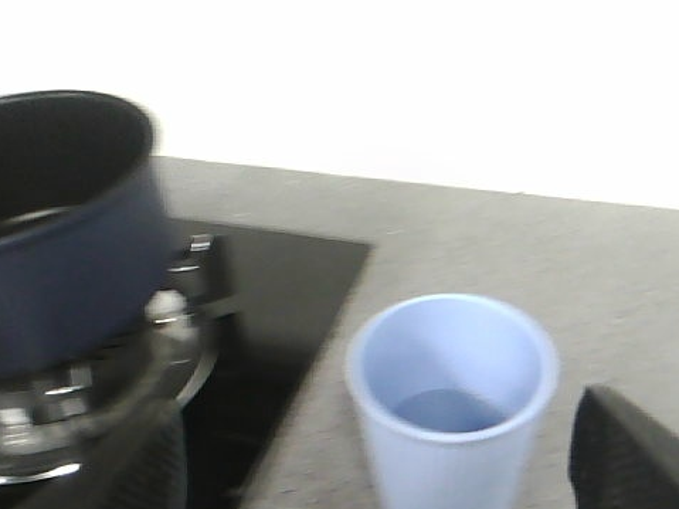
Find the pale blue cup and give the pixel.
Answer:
(450, 426)

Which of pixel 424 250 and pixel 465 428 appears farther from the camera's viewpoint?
pixel 424 250

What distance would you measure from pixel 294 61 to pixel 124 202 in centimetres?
27.7

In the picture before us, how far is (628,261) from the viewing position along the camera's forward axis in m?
0.496

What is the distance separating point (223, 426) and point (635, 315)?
0.899 ft

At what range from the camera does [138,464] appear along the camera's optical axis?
96 mm

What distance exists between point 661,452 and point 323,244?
1.487ft

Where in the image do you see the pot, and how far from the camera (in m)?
(37, 270), 0.325 m

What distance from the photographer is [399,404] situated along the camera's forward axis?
0.328 m

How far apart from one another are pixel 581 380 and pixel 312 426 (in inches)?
6.43

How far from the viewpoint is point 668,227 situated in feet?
1.718

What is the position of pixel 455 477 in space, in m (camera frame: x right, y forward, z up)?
(0.046, 0.271, -0.087)

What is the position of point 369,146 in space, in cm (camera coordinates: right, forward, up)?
(2.6, 60.5, 9.4)

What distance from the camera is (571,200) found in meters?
0.564

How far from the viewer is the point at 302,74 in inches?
23.03

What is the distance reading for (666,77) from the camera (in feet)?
1.613

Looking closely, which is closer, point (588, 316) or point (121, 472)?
point (121, 472)

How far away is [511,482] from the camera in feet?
0.958

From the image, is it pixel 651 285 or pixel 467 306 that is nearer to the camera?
pixel 467 306
